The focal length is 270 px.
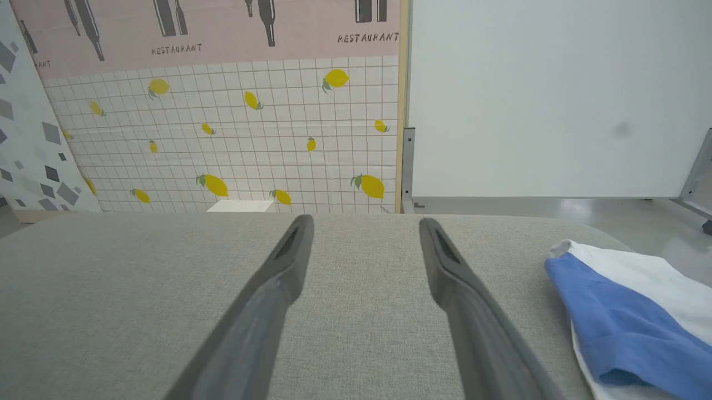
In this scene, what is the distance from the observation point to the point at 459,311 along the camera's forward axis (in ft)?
0.24

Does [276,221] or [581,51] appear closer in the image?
[276,221]

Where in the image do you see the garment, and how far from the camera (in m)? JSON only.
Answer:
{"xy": [622, 316], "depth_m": 0.219}

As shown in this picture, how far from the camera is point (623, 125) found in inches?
38.08

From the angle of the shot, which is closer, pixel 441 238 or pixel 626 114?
pixel 441 238

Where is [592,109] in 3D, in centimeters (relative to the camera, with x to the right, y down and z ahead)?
(84.7, -32.5, 95.5)

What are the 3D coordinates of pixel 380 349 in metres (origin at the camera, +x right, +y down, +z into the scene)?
(0.020, 0.127, 0.230)

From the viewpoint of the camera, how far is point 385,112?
86.5cm

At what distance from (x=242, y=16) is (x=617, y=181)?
1.47 metres

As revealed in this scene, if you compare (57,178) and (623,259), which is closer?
(623,259)

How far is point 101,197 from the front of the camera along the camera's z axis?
1137mm

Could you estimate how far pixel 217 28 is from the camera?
80.5 cm

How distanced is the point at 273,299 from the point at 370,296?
226 mm

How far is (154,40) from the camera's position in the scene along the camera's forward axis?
2.729 feet

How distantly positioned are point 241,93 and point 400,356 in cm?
90.9

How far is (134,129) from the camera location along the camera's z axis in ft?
3.20

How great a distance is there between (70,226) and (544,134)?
1.36 meters

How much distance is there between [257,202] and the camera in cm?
104.7
